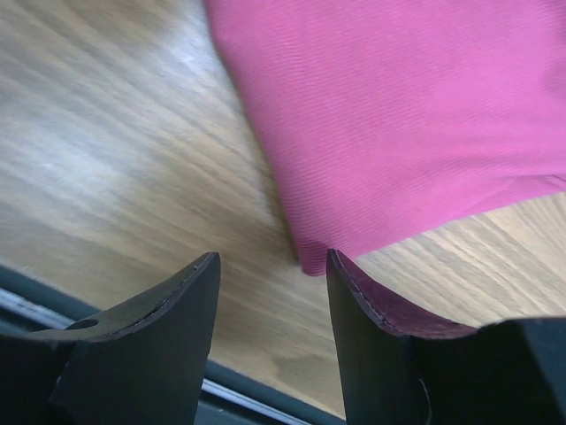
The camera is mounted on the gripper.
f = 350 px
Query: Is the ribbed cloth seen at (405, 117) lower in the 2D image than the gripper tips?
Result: no
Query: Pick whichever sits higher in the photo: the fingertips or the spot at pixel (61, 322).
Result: the fingertips
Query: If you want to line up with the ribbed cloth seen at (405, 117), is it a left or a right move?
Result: right
